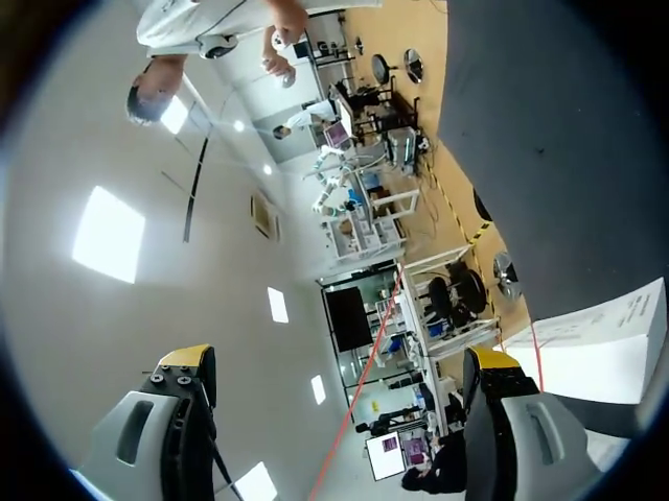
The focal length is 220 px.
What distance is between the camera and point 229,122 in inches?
121.55

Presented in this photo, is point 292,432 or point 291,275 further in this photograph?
point 291,275

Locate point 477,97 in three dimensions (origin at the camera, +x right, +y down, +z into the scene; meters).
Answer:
(0.236, -0.272, 0.250)

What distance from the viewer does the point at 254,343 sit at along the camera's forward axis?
255.4 cm

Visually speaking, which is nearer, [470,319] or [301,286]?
[470,319]

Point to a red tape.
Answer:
(340,435)

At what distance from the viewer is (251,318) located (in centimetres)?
269.3

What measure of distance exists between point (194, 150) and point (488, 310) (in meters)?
3.81

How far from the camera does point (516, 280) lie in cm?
116.6

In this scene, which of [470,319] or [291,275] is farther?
[291,275]

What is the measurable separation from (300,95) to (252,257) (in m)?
3.75

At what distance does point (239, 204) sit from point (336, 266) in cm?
255.6

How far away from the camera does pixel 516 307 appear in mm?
1218

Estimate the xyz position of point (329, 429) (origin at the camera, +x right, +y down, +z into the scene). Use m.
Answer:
(-0.221, 3.780, 3.682)

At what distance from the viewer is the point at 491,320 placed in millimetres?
1511

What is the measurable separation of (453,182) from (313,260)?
371.5 cm

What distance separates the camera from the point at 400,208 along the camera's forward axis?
379.8cm

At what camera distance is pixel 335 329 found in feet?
6.74
